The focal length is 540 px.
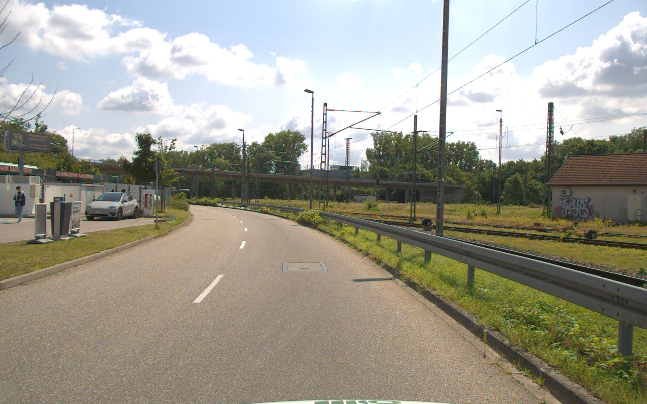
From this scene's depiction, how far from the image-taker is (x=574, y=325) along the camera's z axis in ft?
19.3

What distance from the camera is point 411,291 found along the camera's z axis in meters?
9.26

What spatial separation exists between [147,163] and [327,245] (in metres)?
25.0

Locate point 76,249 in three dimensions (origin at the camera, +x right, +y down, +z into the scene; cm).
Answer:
(-695, 133, 1502)

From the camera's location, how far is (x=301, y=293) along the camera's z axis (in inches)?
353

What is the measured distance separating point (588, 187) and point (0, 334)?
5375 centimetres

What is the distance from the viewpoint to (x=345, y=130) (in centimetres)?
3602

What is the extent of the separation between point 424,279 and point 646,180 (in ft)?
154

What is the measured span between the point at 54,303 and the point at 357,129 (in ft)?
96.0

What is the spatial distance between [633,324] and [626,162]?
5456 cm

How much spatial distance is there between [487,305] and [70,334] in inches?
194

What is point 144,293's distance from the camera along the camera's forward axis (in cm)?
892

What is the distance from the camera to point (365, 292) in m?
9.08

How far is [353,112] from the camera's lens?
1419 inches

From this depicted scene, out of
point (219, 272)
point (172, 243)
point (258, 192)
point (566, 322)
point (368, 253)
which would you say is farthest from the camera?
point (258, 192)

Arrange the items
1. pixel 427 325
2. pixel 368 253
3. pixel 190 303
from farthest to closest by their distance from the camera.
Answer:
pixel 368 253
pixel 190 303
pixel 427 325

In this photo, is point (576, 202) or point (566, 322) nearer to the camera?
point (566, 322)

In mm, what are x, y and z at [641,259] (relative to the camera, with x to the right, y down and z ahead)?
(9607, 1766, 16692)

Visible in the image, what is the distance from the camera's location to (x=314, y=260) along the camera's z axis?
13.8m

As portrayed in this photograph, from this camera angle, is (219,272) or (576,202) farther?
(576,202)

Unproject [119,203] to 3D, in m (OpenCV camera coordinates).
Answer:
(-12.80, 0.29, 33.21)

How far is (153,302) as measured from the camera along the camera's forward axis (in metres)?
8.23
